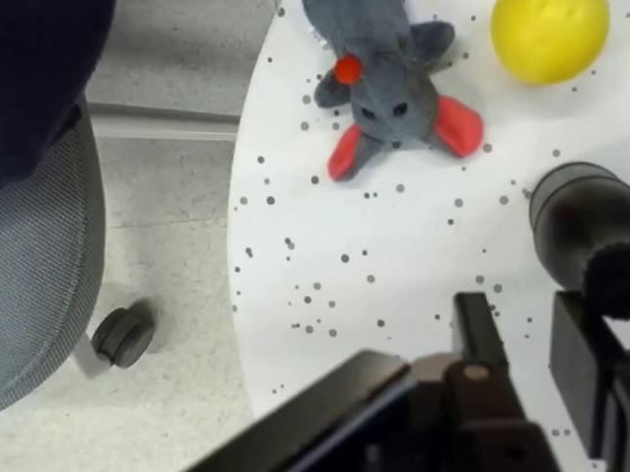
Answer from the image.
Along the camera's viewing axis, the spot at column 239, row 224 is 28.5 centimeters out.
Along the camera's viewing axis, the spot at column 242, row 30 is 86.1 centimeters out.
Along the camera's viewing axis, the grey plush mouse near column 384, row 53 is 21.6 centimeters out.
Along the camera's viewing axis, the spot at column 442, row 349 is 27.0 centimeters out.
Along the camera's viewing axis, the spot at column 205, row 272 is 94.4 centimeters out.
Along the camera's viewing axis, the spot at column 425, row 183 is 26.0 centimeters out.
